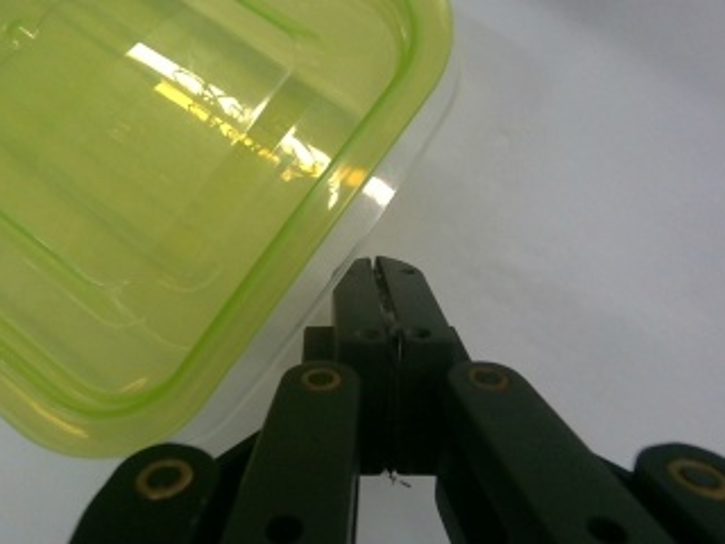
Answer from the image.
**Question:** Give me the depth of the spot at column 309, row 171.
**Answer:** 13.3 cm

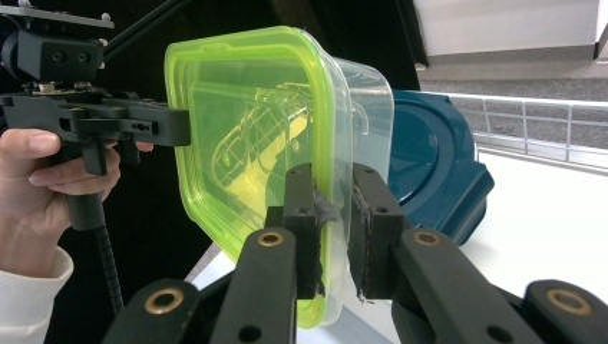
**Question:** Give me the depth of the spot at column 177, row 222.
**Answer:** 134.2 cm

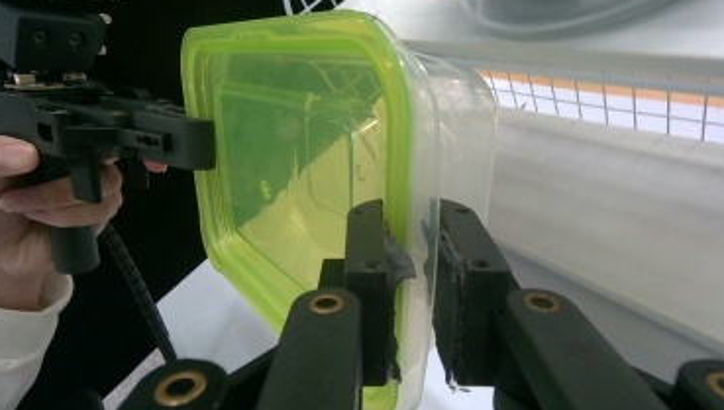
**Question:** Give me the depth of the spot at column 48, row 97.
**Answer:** 21.6 cm

